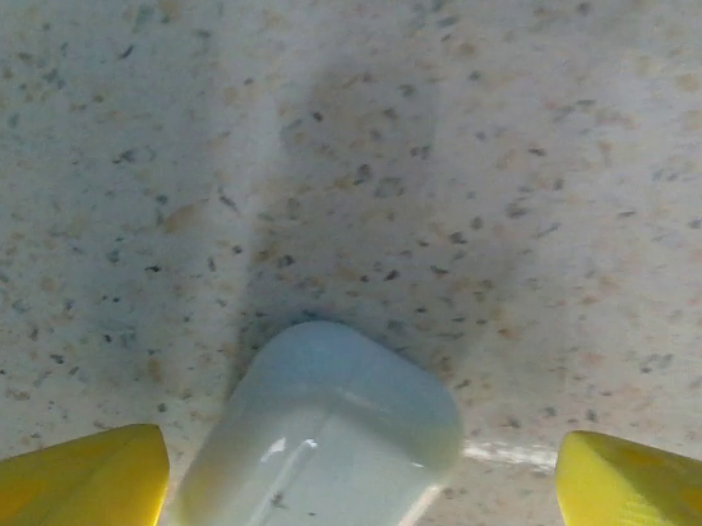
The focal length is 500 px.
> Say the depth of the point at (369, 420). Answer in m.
0.085 m
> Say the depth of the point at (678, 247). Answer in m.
0.098 m
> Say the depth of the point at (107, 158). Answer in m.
0.095 m
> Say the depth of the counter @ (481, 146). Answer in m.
0.093 m
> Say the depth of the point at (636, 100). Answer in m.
0.091 m
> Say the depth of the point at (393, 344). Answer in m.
0.103 m
